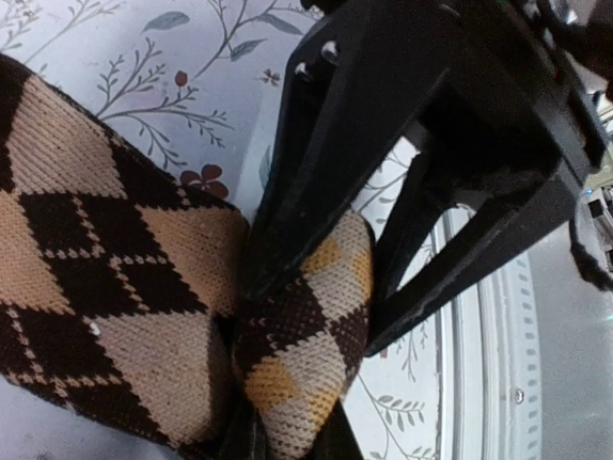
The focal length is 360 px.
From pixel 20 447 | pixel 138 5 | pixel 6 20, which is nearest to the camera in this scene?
pixel 20 447

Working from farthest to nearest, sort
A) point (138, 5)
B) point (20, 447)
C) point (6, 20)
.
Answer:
point (138, 5)
point (6, 20)
point (20, 447)

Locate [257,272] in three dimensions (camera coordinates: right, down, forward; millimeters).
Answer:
(-12, 10, 86)

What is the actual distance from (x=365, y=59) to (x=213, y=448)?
0.097m

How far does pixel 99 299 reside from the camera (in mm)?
79

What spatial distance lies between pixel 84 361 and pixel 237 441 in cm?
3.9

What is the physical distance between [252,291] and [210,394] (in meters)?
0.029

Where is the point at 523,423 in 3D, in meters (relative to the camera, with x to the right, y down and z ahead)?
(0.143, 0.126, 0.187)

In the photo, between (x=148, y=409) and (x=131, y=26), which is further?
(x=131, y=26)

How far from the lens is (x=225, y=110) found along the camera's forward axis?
0.451 ft

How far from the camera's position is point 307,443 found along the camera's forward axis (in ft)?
0.221

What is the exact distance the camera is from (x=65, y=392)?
6.4 cm

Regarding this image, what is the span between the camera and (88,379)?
68mm

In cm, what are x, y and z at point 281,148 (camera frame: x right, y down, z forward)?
(-0.7, -2.3, 10.0)

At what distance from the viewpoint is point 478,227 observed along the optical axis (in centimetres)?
8.4

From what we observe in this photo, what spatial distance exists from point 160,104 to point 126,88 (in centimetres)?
1.5

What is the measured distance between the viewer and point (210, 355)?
0.088 m

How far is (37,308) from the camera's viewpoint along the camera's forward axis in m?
0.069

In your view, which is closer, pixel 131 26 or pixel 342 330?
pixel 342 330

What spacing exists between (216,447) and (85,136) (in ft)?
0.298

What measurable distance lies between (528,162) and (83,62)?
0.484 feet

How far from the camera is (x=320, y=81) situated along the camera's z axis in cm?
10.2

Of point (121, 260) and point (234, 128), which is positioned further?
point (234, 128)
